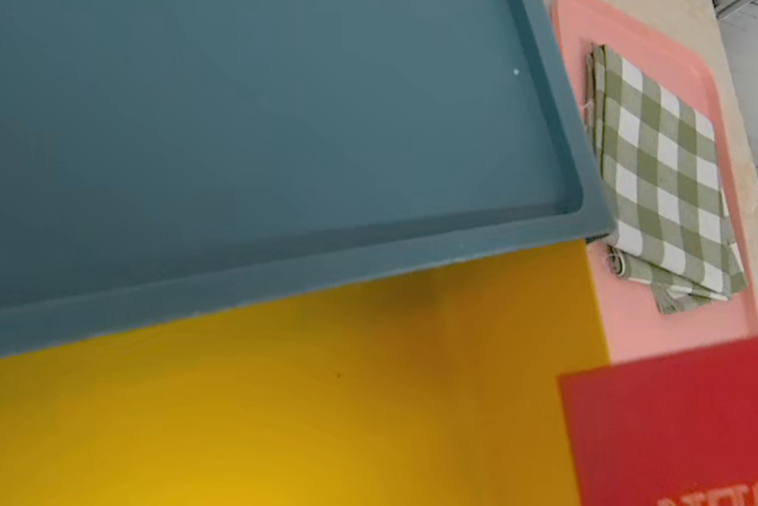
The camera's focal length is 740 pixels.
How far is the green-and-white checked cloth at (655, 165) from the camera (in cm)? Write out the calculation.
Real size: about 19.0 cm
Edges: (634, 66), (686, 309)
Size in pixels = sqrt((686 - 634)^2 + (309 - 66)^2) = 249 px
Depth = focal length * real size / size in pixels = 740 * 19.0 / 249 = 56.5 cm
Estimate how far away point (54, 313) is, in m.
0.107
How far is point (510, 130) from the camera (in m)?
0.184
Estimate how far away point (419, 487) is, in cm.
22.4
